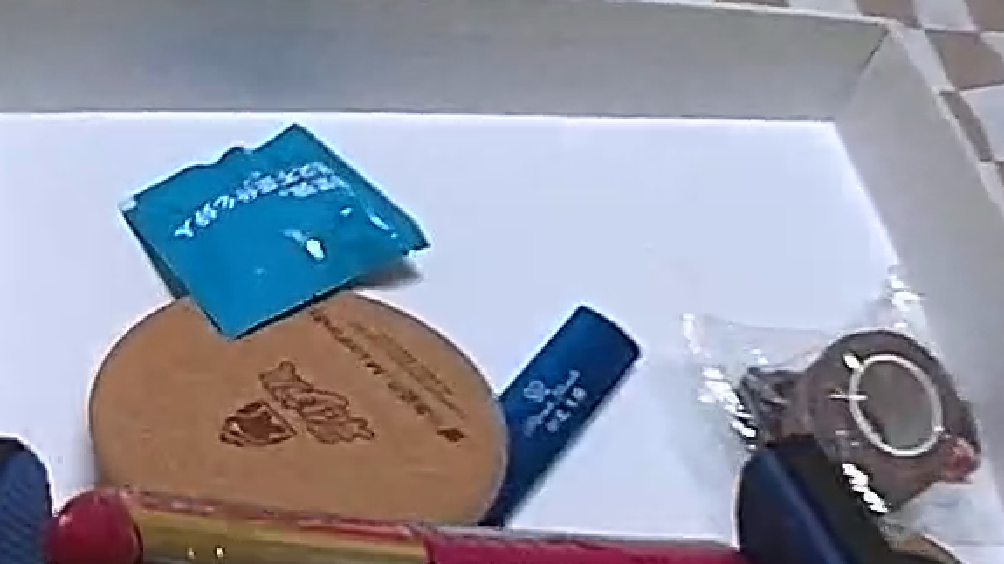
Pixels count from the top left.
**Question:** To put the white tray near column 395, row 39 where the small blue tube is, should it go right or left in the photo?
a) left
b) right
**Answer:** b

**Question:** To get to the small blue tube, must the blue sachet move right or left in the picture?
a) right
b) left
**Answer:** a

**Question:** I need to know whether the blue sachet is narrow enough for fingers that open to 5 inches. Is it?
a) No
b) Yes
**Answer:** b

